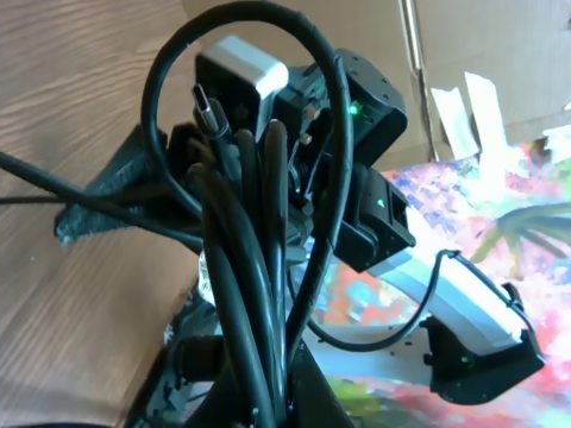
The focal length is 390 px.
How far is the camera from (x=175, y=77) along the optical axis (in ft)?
2.38

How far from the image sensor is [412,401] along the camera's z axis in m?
1.45

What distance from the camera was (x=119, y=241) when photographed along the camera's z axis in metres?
0.51

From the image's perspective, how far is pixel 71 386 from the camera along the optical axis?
16.03 inches

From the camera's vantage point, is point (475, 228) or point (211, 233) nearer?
point (211, 233)

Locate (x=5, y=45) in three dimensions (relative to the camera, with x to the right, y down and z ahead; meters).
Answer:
(-0.301, -0.181, 0.406)

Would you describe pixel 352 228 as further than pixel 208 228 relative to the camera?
Yes

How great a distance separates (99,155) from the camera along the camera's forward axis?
50.8 cm

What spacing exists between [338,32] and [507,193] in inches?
21.93

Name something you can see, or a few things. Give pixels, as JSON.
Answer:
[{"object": "cords", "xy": [252, 238]}, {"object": "silver-tipped plug", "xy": [208, 113]}]

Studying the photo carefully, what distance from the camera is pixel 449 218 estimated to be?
100.9cm

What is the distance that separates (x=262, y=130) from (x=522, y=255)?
3.500 ft

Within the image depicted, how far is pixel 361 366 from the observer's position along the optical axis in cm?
45.7

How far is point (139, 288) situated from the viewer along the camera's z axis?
53.5 cm

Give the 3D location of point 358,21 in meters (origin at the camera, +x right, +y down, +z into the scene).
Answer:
(0.147, -0.386, 0.777)

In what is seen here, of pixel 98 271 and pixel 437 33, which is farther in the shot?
pixel 437 33

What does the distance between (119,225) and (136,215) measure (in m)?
0.01

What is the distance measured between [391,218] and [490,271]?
0.92m
